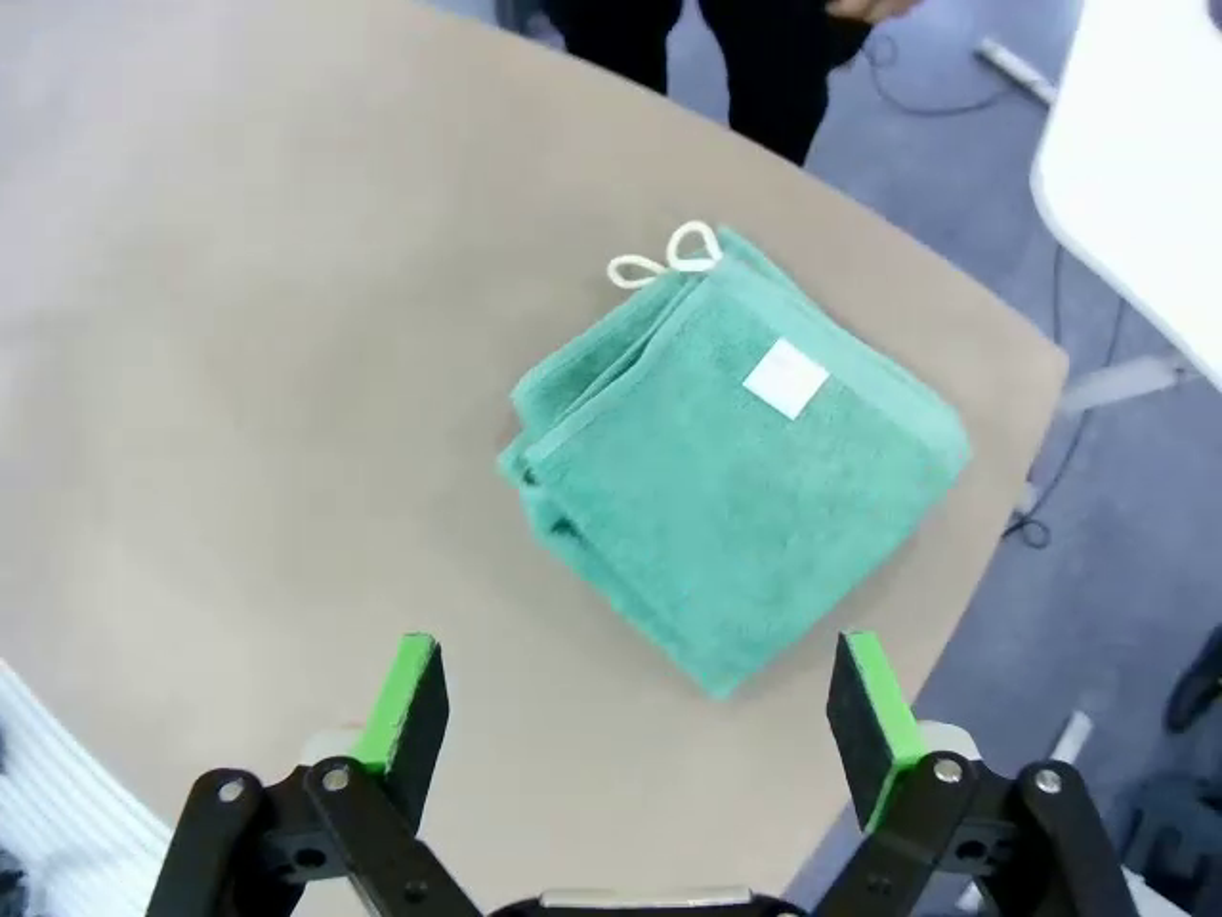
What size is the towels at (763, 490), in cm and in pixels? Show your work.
Actual size ≈ 18.8 cm
Endpoints: (592, 329), (861, 582)
Apparent size = √((861 - 592)² + (582 - 329)²) = 369 px
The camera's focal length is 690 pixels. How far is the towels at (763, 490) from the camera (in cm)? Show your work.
Depth = focal length × actual size / apparent size = 690 × 18.8 / 369 = 35.2 cm
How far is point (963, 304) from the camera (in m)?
0.396
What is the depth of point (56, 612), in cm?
38.3
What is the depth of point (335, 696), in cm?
37.7
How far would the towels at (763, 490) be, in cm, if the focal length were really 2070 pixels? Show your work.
Depth = focal length × actual size / apparent size = 2070 × 18.8 / 369 = 105.5 cm
